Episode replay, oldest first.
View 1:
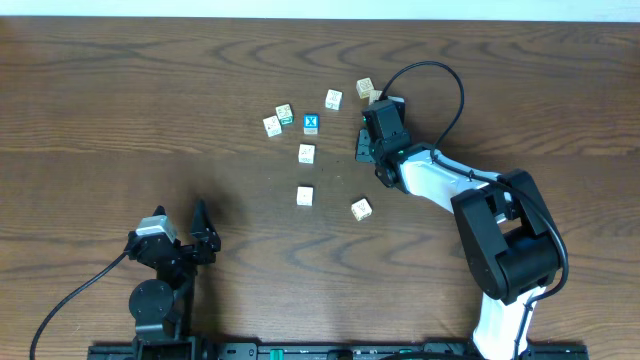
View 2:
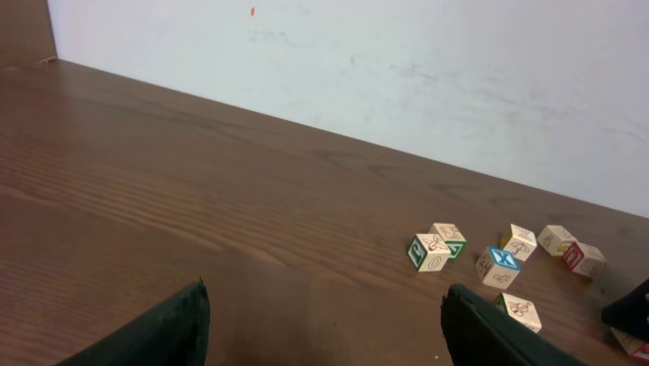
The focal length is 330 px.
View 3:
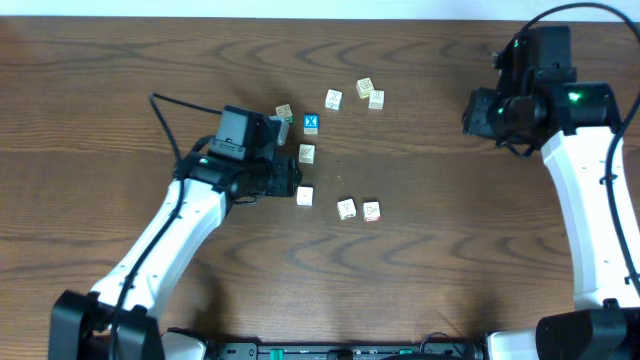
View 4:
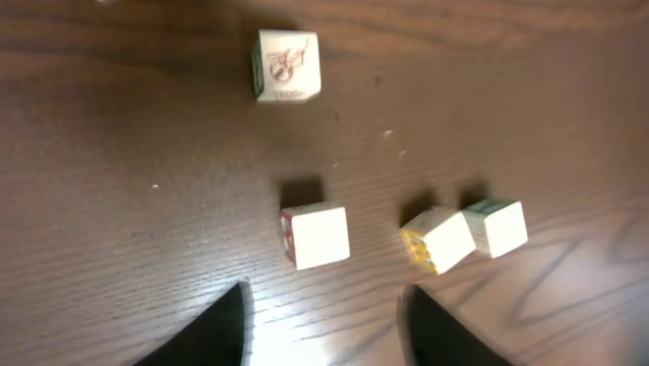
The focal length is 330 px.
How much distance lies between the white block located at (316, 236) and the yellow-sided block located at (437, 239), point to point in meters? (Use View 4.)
0.081 metres
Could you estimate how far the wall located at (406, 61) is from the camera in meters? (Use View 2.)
0.530 metres
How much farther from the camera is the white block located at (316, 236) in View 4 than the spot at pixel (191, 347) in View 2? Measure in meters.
0.092 metres
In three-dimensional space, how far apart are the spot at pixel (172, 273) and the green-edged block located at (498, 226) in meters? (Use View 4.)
0.211 metres
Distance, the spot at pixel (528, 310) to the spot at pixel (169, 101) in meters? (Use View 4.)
0.322 metres
